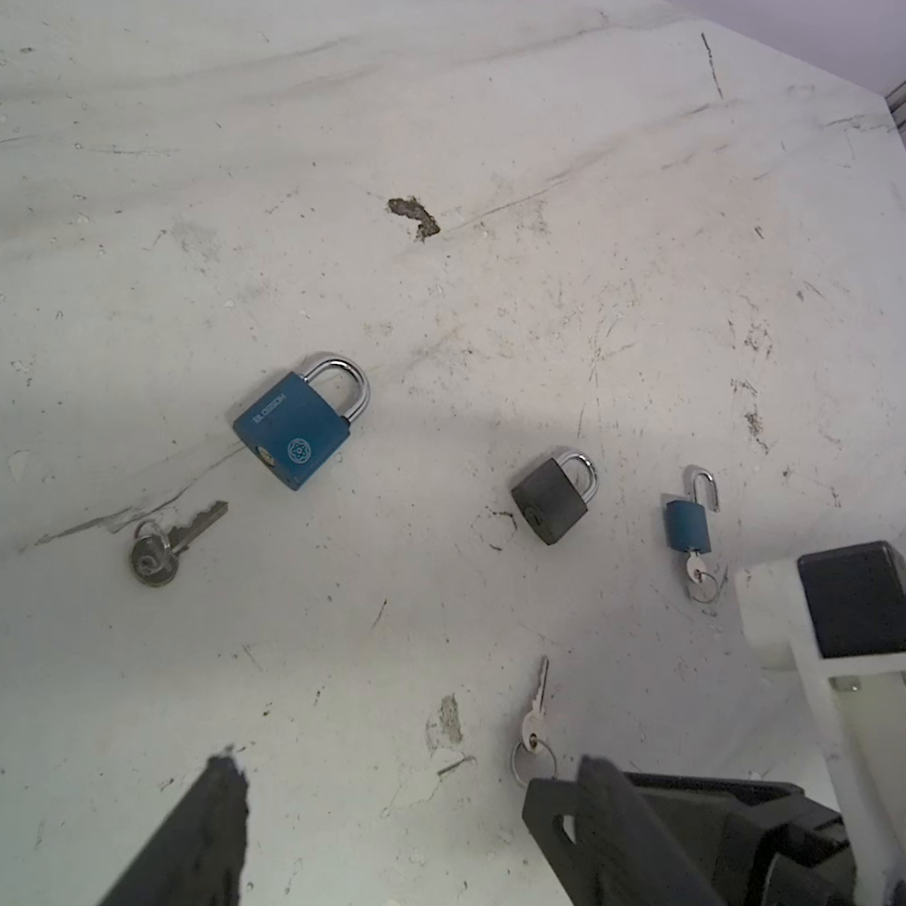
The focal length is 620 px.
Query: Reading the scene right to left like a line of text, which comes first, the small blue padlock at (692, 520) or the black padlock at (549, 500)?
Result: the small blue padlock
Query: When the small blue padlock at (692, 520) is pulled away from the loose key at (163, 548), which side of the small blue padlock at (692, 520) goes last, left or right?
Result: left
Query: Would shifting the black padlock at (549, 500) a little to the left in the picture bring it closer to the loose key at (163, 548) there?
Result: yes
